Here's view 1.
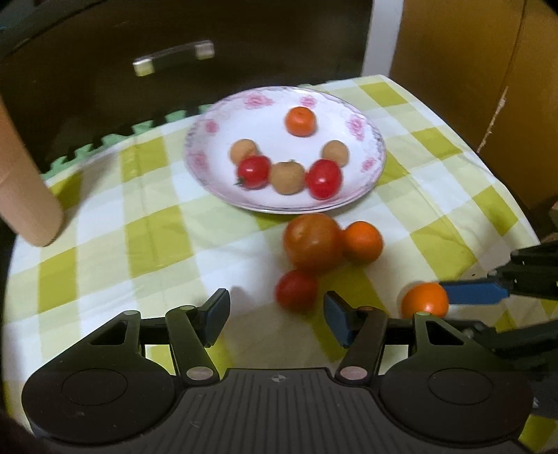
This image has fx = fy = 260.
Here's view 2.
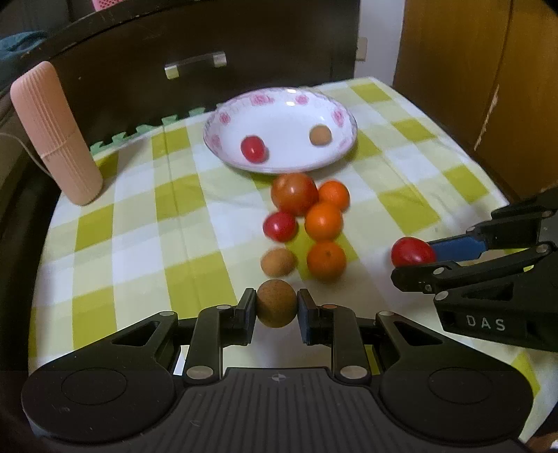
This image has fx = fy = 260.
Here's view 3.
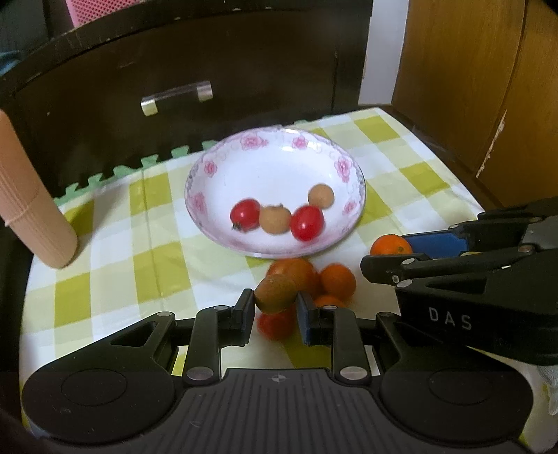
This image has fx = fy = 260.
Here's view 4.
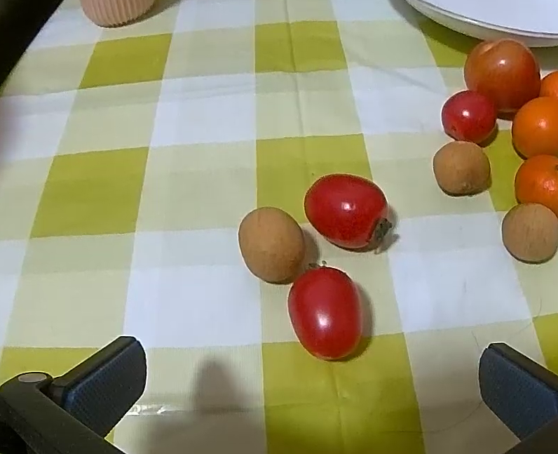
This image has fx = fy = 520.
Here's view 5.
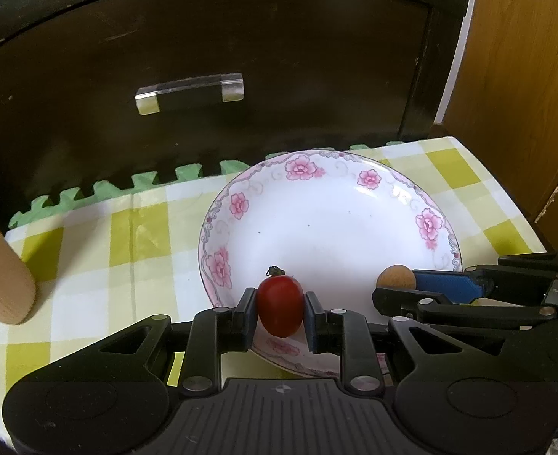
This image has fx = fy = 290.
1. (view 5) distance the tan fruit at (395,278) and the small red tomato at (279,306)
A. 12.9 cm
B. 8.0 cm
B. 8.0 cm
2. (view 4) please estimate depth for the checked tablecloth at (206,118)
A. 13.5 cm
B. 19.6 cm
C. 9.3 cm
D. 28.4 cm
D. 28.4 cm
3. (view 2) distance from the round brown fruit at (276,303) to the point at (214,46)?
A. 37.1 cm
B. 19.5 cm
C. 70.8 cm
A. 37.1 cm
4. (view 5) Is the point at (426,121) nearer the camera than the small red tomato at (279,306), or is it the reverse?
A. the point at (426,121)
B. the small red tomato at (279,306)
B. the small red tomato at (279,306)
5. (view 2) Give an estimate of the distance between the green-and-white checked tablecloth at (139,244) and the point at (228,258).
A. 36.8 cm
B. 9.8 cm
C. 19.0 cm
B. 9.8 cm
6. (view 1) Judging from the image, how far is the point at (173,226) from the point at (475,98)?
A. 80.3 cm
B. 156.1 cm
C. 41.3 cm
A. 80.3 cm
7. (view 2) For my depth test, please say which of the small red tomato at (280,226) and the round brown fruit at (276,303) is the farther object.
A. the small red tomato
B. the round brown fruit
A. the small red tomato
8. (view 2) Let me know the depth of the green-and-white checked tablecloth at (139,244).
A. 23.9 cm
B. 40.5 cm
A. 23.9 cm
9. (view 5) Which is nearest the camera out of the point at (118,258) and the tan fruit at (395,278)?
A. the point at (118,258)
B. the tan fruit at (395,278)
B. the tan fruit at (395,278)
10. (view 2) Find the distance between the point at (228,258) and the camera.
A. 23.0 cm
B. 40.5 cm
A. 23.0 cm
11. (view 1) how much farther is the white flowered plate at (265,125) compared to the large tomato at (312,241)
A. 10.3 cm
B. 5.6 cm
A. 10.3 cm
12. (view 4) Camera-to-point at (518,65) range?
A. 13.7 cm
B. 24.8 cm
B. 24.8 cm
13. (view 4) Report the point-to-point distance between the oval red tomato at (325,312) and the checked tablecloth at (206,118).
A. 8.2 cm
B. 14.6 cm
B. 14.6 cm
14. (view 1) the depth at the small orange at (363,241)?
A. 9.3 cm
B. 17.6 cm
B. 17.6 cm
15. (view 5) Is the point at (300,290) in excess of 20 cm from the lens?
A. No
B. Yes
A. No
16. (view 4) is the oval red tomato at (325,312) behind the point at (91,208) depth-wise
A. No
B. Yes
A. No
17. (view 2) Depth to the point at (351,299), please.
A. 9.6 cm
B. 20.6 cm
B. 20.6 cm
